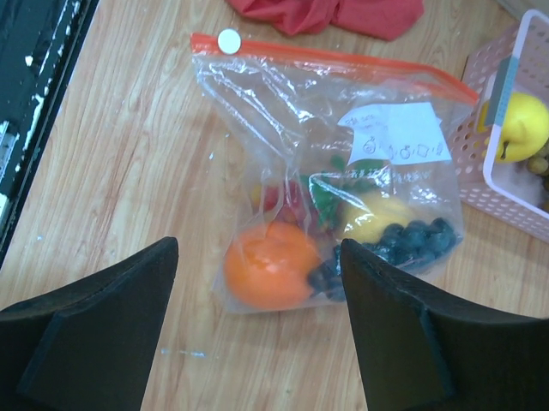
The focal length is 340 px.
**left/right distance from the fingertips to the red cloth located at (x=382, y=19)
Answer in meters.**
right: 0.130 m

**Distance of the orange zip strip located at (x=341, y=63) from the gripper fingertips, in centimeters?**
approximately 16.8 cm

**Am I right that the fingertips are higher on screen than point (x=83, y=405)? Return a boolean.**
true

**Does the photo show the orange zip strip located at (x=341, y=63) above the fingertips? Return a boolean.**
true

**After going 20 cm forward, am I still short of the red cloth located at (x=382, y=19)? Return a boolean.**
true

